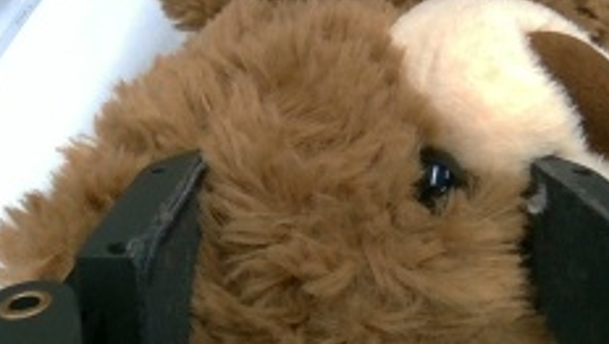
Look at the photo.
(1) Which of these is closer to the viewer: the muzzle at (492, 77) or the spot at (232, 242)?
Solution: Should be the spot at (232, 242).
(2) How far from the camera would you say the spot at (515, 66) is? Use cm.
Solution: The depth is 10.5 centimeters.
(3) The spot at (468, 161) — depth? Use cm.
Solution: Around 9.9 centimeters.
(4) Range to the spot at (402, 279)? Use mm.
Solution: The camera is 90 millimeters from the spot at (402, 279).
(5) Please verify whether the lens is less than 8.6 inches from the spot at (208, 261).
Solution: yes
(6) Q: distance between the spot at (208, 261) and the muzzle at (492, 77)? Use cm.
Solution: Around 6.6 centimeters, point to point.
